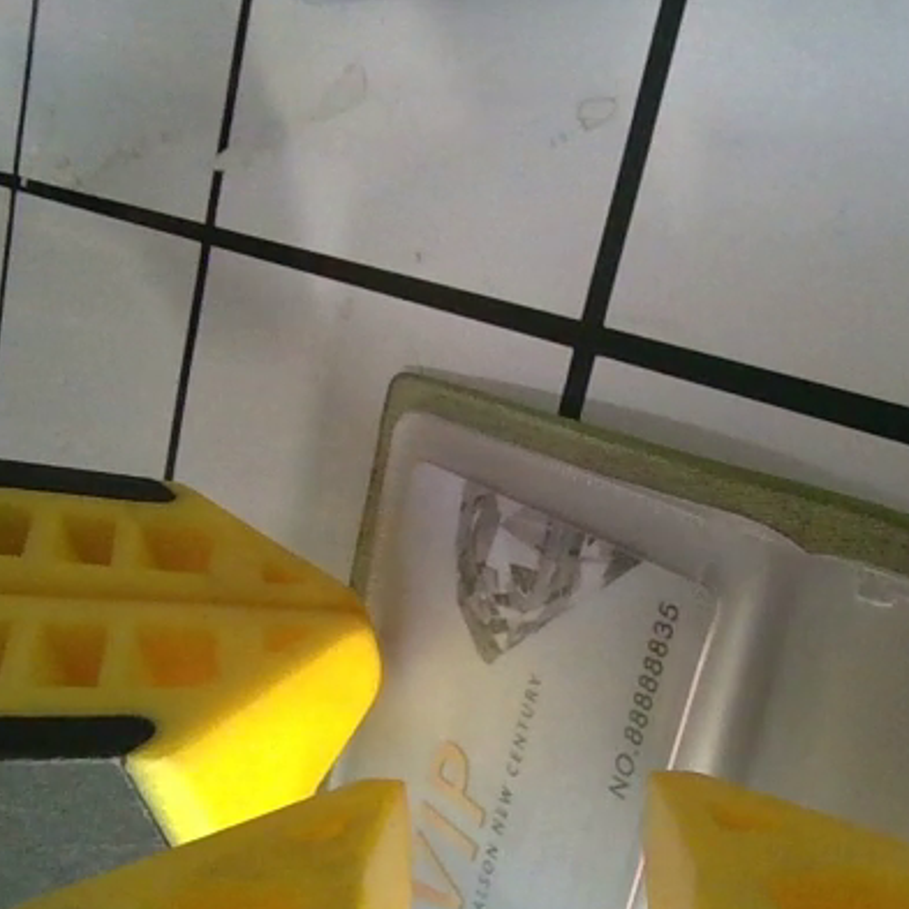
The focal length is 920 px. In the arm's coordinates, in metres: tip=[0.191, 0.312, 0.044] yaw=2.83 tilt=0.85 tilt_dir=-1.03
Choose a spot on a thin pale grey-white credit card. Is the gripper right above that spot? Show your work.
Thin pale grey-white credit card: at (542, 648)
Spot straight below the gripper: (645, 776)
Error right in the image ≈ -0.015 m
Error up in the image ≈ 0.015 m
Image right, in the arm's axes = (cos(yaw), sin(yaw)) = (cos(2.83), sin(2.83)) = (-0.952, 0.307)
Image up, in the arm's axes = (-sin(yaw), cos(yaw)) = (-0.307, -0.952)
Move = error right × image right + error up × image up = -0.015 × (-0.952, 0.307) + 0.015 × (-0.307, -0.952) = (0.010, -0.019) m
New position = tip + move = (0.191, 0.312) + (0.010, -0.019) = (0.201, 0.293) m
Distance to move = √(0.010² + (-0.019)²) = 0.021 m
Lined up (within 0.02 m)? 0.021 ≥ 0.02, so no
